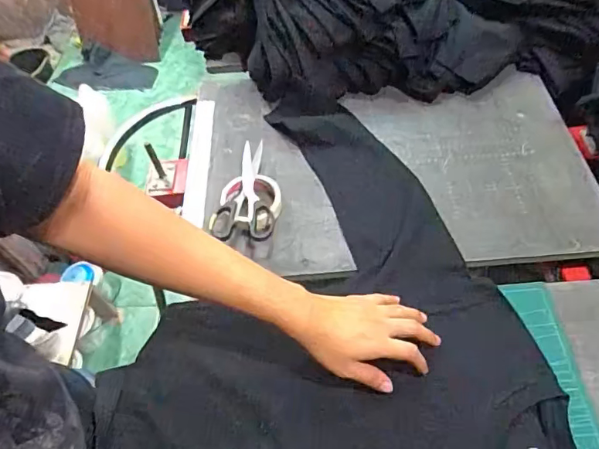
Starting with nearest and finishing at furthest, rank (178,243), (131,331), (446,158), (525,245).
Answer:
(178,243)
(525,245)
(446,158)
(131,331)

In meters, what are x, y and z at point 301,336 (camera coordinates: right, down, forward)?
(0.003, 0.117, 0.494)

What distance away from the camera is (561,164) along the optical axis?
29.47 inches

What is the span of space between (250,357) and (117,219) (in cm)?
27.0

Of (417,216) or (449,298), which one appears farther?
(417,216)

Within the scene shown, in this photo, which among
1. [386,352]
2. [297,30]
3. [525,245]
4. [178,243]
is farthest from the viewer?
[297,30]

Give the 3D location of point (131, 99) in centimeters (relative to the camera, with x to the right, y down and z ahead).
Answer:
(-82.5, -61.5, 235.4)

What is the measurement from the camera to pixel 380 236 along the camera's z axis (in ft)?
2.317

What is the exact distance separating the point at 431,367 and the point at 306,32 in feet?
2.030

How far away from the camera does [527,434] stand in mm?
508

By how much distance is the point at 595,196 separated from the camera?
710mm

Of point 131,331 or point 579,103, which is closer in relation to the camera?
point 579,103

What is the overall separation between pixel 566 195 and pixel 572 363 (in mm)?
278

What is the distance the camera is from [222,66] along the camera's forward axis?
1.015m

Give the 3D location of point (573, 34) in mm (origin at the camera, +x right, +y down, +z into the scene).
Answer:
(499, -346, 837)

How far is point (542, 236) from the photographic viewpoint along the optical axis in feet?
2.212

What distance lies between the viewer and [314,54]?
0.886m

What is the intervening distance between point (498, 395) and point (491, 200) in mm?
312

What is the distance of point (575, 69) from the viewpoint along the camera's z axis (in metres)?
0.850

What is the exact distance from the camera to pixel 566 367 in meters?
0.555

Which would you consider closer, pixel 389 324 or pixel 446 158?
pixel 389 324

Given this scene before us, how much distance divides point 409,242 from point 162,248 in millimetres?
379

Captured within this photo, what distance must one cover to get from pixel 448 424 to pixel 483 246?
263 millimetres
